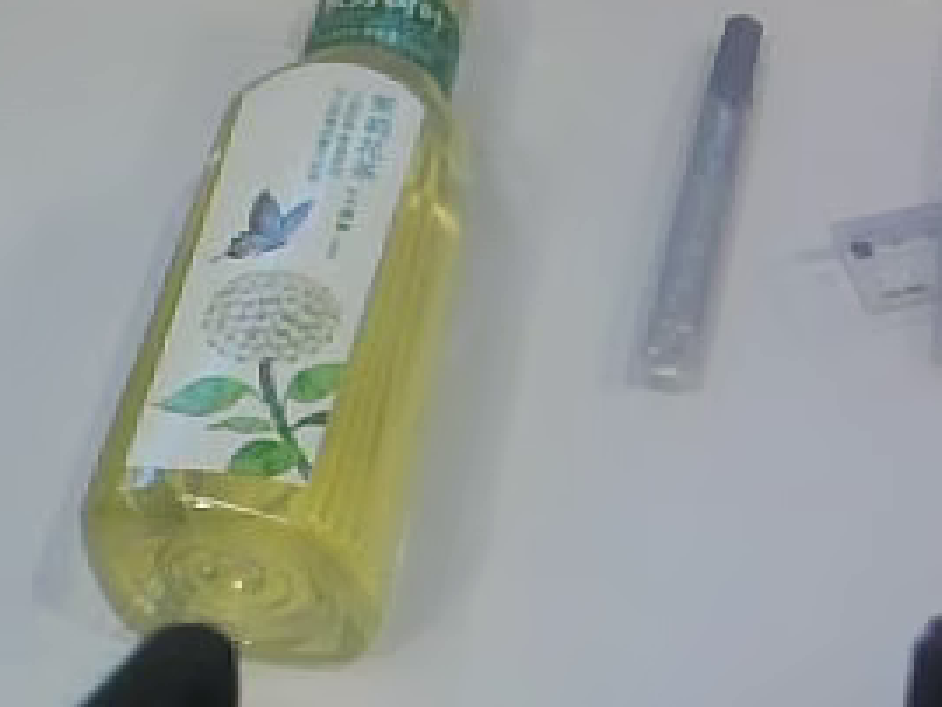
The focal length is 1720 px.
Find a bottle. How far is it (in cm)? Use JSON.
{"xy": [250, 481], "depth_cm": 34.3}
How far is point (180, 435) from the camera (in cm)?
35.0
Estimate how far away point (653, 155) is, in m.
0.485
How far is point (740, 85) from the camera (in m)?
0.487
